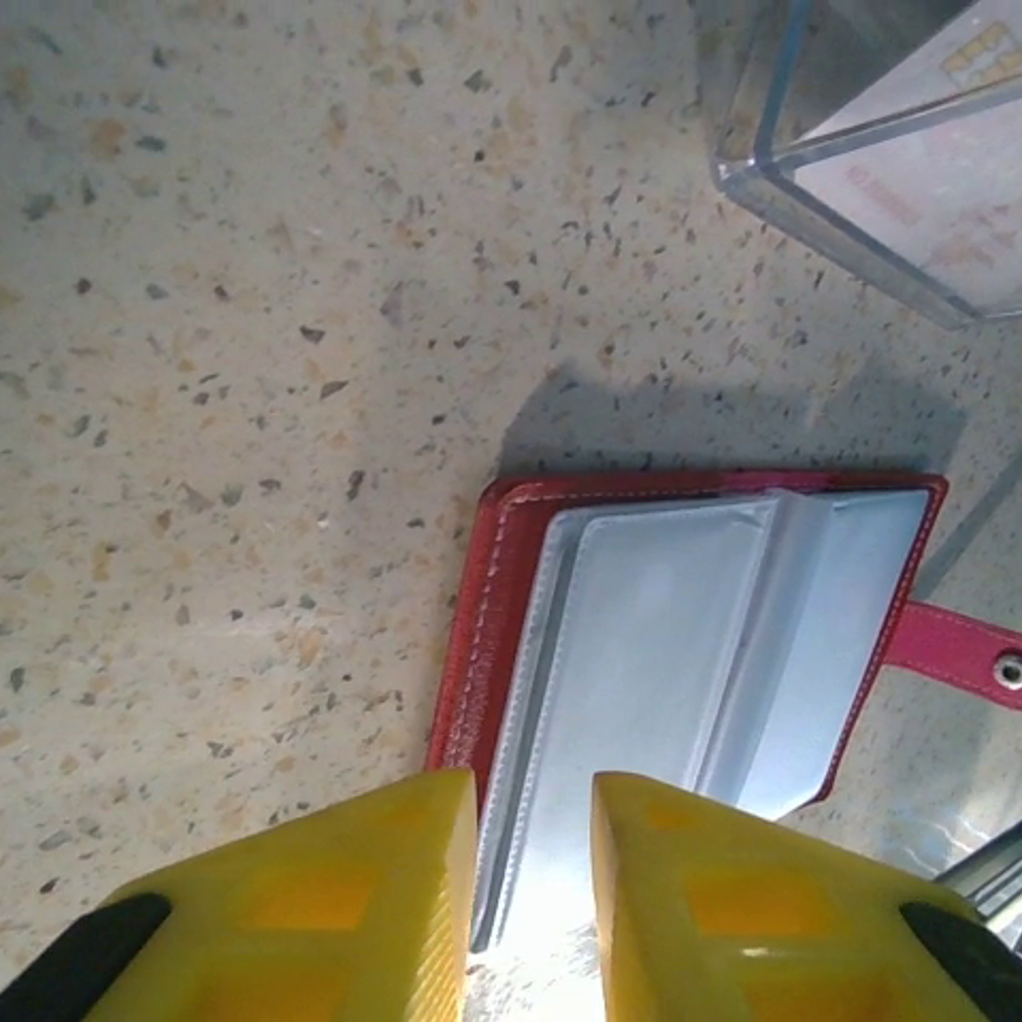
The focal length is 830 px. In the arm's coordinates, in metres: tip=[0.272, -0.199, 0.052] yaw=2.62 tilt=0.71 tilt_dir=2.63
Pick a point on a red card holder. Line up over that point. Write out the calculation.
Red card holder: pixel (986, 661)
Spot straight below the gripper: (346, 643)
Gap right in the image ≈ 0.180 m
Gap up in the image ≈ -0.075 m
Image right, in the arm's axes = (cos(yaw), sin(yaw)) = (cos(2.62), sin(2.62)) = (-0.867, 0.498)
Image up, in the arm's axes = (-sin(yaw), cos(yaw)) = (-0.498, -0.867)
Move = gap right · image right + gap up · image up = 0.180 · (-0.867, 0.498) + (-0.075) · (-0.498, -0.867) = (-0.119, 0.155) m
Target = tip + move = (0.272, -0.199) + (-0.119, 0.155) = (0.153, -0.044) m
Length of the move = √((-0.119)² + 0.155²) = 0.195 m
Lined up to begin with (within 0.02 m)? 0.195 ≥ 0.02, so no
